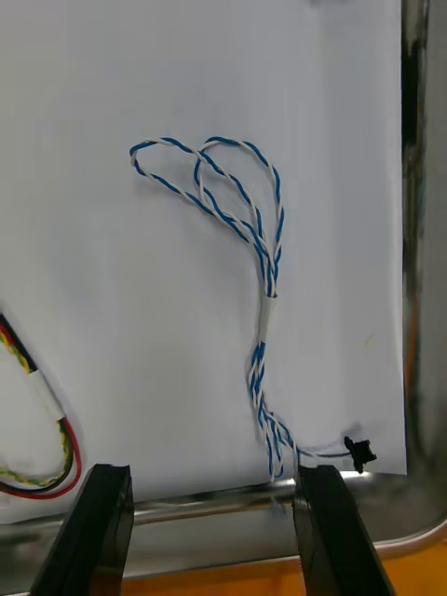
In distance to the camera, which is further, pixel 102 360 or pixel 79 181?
pixel 102 360

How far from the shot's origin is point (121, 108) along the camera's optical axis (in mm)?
120

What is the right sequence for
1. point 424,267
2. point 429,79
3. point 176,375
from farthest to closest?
point 176,375 > point 424,267 > point 429,79

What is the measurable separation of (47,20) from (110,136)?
37 millimetres

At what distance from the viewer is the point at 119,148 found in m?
0.124

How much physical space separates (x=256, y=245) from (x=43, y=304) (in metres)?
0.085

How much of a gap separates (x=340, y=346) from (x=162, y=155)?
0.332 ft

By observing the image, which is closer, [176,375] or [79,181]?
[79,181]

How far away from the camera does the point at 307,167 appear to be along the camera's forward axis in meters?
0.128

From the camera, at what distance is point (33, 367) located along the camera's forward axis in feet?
0.495

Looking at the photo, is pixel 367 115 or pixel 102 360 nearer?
pixel 367 115

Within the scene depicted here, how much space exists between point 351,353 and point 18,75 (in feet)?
0.513

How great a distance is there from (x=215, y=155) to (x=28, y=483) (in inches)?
6.63

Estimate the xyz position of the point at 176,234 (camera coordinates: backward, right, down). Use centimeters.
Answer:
(-13.5, -1.4, -2.3)

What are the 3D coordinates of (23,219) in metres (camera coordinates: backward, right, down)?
(-0.131, -0.069, -0.028)

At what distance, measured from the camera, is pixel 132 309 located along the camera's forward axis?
0.144 m

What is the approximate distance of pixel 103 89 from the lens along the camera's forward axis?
11.8 cm

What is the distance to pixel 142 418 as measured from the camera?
0.528 feet

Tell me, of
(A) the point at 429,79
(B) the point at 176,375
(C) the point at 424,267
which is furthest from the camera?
(B) the point at 176,375

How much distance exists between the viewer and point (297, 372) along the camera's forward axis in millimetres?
155

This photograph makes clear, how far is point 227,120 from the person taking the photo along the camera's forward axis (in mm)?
122

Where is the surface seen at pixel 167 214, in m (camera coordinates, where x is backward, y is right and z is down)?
(-0.132, -0.017, -0.030)

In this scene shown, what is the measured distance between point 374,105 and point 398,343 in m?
0.091
